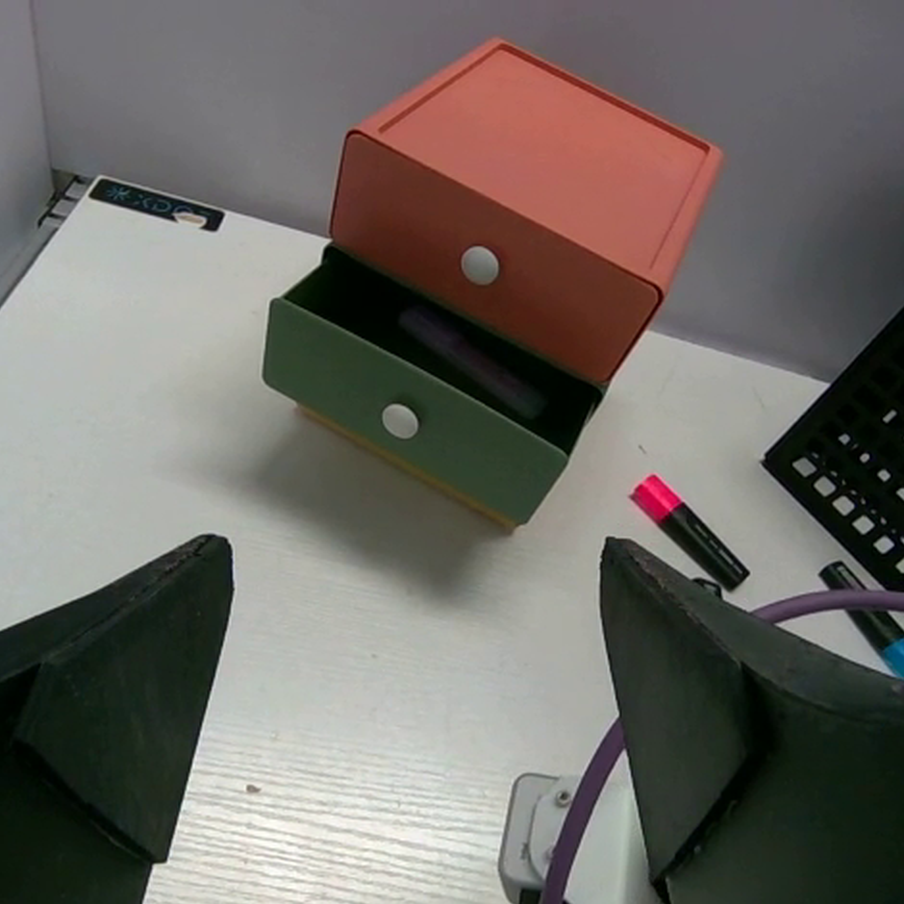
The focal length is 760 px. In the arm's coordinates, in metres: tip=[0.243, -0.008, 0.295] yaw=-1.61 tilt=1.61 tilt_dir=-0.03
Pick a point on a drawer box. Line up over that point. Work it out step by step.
Drawer box: at (345, 356)
Where the gripper would land: (249, 893)
Offset right in the image ≈ -0.003 m
Offset up in the image ≈ 0.234 m
Image right, in the arm's axes = (cos(yaw), sin(yaw)) = (cos(-1.61), sin(-1.61)) = (-0.039, -0.999)
Image up, in the arm's axes = (-sin(yaw), cos(yaw)) = (0.999, -0.039)
Move = offset right * image right + offset up * image up = -0.003 * (-0.039, -0.999) + 0.234 * (0.999, -0.039) = (0.234, -0.006) m
Target = tip + move = (0.243, -0.008) + (0.234, -0.006) = (0.477, -0.014) m
Distance to move = sqrt(0.234^2 + (-0.006)^2) = 0.234 m
Lined up before the move (within 0.02 m)? 0.234 >= 0.02, so no
